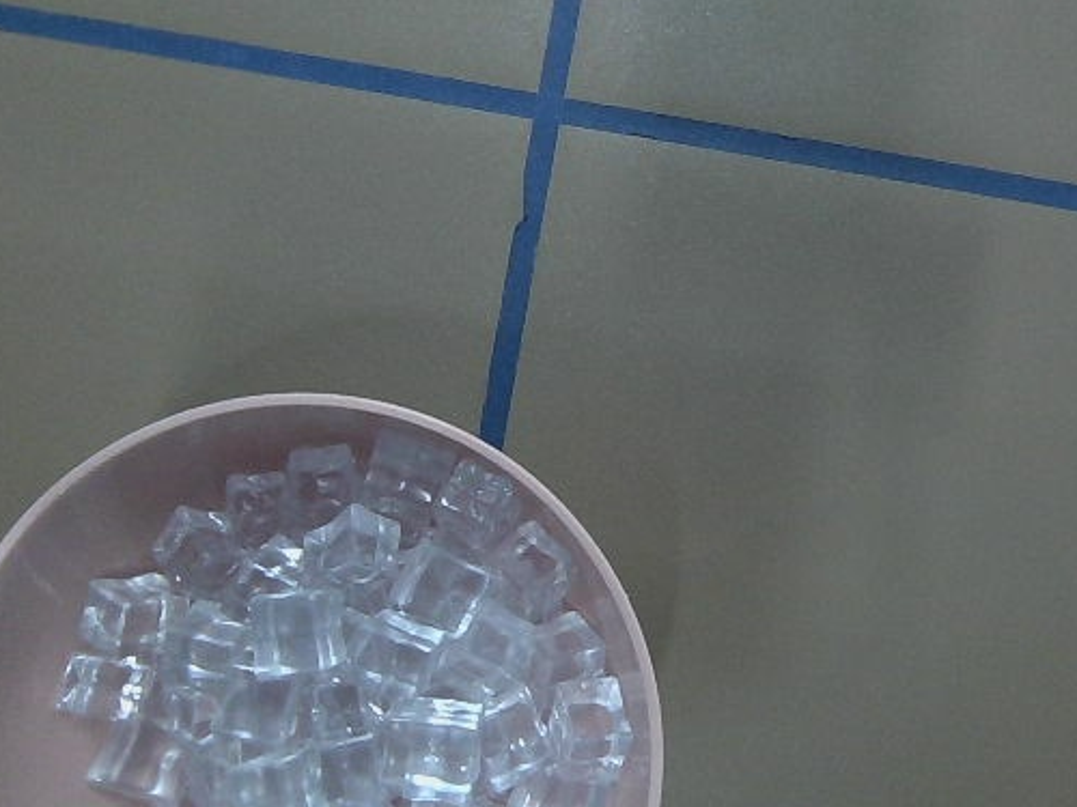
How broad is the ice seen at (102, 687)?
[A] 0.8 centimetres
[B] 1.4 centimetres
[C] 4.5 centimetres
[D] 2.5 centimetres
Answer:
D
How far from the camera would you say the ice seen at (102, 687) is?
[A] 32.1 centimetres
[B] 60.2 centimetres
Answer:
A
